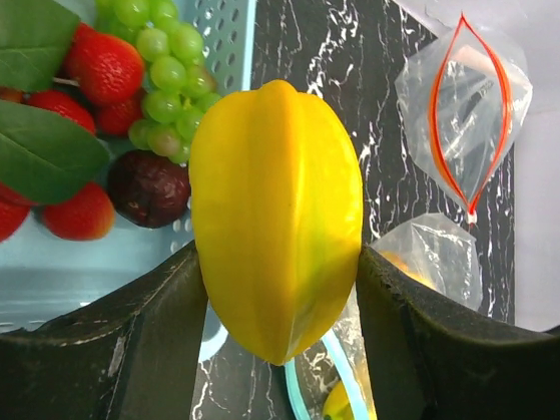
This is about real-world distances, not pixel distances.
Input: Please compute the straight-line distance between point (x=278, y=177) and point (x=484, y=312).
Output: 63 centimeters
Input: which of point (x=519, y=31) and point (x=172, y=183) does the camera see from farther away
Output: point (x=519, y=31)
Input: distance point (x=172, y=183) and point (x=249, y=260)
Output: 14 centimeters
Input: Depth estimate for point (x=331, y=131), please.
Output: 12 centimeters
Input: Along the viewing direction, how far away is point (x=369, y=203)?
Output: 44 centimeters
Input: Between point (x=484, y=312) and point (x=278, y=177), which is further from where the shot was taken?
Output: point (x=484, y=312)
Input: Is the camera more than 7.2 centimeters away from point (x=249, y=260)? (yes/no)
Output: yes
